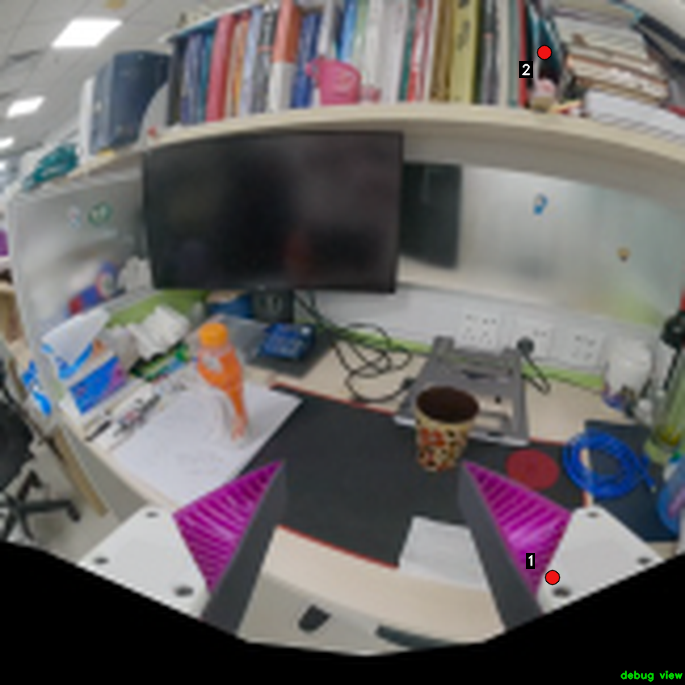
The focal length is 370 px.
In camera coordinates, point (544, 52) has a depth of 32.1 centimetres.
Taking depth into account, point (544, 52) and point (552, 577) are 56.8 centimetres apart.
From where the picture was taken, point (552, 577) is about 6.1 centimetres away.
